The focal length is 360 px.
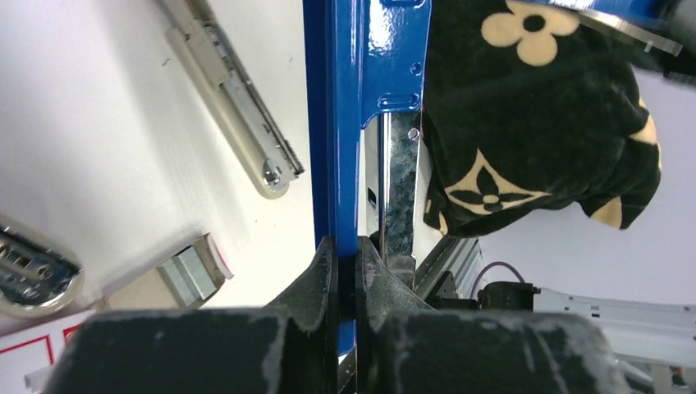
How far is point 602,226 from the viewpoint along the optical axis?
2.204 ft

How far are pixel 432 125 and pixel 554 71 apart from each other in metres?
0.19

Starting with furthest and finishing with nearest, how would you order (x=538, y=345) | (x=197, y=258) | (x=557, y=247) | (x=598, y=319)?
(x=557, y=247)
(x=598, y=319)
(x=197, y=258)
(x=538, y=345)

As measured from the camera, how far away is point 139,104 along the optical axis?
9.21 inches

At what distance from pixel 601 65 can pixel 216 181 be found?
49.5cm

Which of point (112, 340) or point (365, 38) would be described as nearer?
point (112, 340)

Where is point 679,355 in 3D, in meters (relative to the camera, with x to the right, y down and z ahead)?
(0.346, 0.166, 0.373)

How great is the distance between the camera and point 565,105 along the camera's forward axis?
47.5 centimetres

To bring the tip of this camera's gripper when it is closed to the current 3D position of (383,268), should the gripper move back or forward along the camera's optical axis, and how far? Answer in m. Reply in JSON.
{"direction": "back", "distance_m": 0.045}

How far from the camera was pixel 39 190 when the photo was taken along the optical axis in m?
0.18

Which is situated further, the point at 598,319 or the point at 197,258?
the point at 598,319

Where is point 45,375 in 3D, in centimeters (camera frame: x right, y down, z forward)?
(-14.7, 8.4, 16.7)

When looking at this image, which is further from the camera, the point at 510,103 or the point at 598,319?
the point at 510,103

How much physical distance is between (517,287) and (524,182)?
0.16 m

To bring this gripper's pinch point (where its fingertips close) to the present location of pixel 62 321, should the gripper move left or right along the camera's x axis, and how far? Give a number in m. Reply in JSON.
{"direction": "left", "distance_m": 0.144}

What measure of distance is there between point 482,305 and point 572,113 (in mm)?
290

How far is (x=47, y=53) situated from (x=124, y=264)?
0.13 metres

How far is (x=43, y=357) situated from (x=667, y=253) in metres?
0.85

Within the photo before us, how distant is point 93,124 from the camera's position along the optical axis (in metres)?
0.21

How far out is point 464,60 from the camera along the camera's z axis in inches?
19.79

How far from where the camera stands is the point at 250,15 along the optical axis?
12.86 inches

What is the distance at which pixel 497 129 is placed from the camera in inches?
20.24

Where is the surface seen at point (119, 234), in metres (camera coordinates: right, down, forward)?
(-0.142, 0.022, 0.213)

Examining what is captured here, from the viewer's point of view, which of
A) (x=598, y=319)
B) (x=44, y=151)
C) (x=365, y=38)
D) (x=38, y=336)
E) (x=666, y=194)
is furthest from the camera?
(x=666, y=194)

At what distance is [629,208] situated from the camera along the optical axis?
0.56 metres

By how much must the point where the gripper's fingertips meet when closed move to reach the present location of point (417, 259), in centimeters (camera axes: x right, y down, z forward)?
(9.9, 7.6, 39.2)

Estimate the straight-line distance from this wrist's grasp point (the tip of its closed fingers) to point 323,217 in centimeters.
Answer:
2.9
